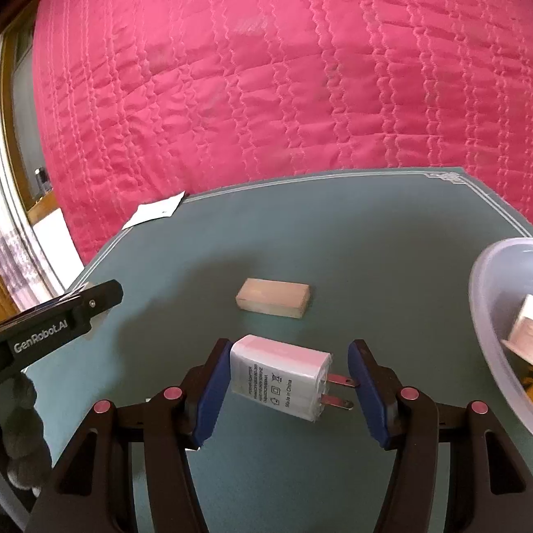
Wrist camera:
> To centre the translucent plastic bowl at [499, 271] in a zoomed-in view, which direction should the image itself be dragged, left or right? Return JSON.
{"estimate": "left"}
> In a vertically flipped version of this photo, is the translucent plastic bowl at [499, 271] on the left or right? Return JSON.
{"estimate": "right"}
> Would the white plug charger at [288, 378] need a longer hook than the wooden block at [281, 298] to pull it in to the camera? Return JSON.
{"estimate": "no"}
